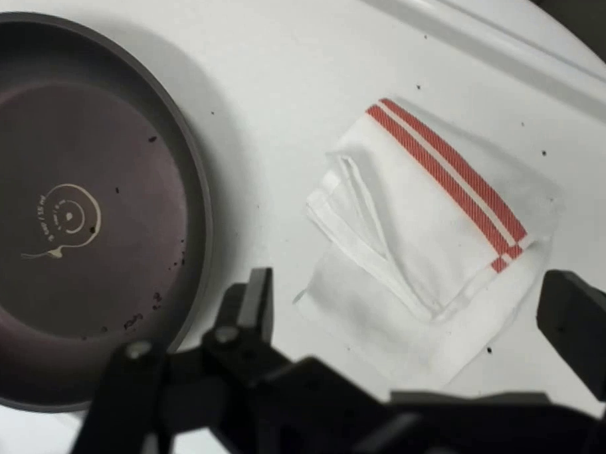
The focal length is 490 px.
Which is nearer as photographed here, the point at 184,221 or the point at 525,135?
the point at 525,135

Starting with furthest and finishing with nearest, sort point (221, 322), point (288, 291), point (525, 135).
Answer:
1. point (288, 291)
2. point (525, 135)
3. point (221, 322)

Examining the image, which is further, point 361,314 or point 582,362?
point 361,314

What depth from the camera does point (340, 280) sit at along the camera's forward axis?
0.40m

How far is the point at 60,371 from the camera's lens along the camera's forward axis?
1.424ft

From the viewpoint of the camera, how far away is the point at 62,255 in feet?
1.45

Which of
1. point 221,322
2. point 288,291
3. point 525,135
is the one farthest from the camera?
point 288,291

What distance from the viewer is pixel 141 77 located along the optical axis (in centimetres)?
37.4

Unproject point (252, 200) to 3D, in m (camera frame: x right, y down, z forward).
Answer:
(-0.042, -0.022, 0.410)

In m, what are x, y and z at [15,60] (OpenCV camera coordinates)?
(-0.238, -0.138, 0.412)

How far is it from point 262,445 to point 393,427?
33mm

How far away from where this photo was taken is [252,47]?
0.39 meters

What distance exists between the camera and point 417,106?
1.231ft

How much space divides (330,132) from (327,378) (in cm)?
31.7

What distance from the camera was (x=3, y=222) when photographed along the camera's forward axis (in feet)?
1.47

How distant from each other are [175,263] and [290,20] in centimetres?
22.2

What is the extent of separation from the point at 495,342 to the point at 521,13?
24.9cm

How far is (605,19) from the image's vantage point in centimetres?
104.8

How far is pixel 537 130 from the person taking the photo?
36.0 centimetres

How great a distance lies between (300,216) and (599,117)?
0.23 metres

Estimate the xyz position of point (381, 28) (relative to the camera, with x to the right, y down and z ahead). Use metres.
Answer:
(0.060, -0.152, 0.374)

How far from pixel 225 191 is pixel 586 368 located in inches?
12.69

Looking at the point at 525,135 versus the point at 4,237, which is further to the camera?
the point at 4,237
